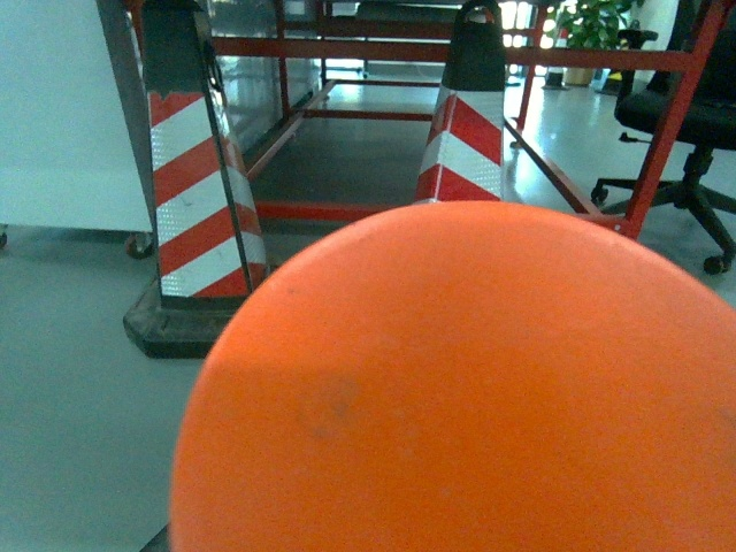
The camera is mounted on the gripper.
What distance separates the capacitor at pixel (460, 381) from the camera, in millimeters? 69 mm
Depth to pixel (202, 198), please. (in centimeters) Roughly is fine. 88 cm
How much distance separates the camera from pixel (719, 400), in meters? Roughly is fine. 0.07 m
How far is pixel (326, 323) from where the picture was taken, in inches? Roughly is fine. 3 in
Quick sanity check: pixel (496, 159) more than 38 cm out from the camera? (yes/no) Yes
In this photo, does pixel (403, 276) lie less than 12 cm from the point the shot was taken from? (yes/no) Yes
